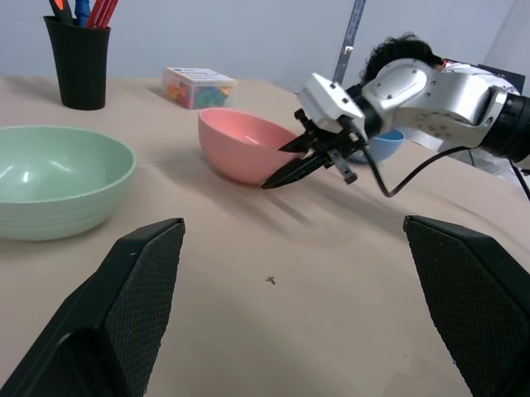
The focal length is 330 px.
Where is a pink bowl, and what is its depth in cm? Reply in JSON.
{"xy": [240, 145], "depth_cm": 33.5}
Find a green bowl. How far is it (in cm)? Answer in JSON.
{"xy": [58, 186], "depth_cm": 30.6}
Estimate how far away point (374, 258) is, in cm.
31.2
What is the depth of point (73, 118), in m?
0.47
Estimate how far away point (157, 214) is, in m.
0.31
